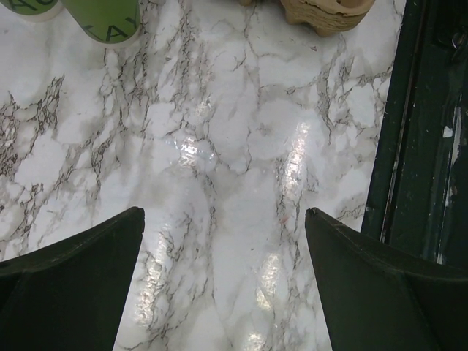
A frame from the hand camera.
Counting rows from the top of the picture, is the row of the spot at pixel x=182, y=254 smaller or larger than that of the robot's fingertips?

Larger.

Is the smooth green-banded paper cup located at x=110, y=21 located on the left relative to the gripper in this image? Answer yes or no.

Yes.

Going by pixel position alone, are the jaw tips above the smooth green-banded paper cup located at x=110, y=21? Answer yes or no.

No.

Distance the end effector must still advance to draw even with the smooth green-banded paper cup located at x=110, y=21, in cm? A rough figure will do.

About 22 cm.

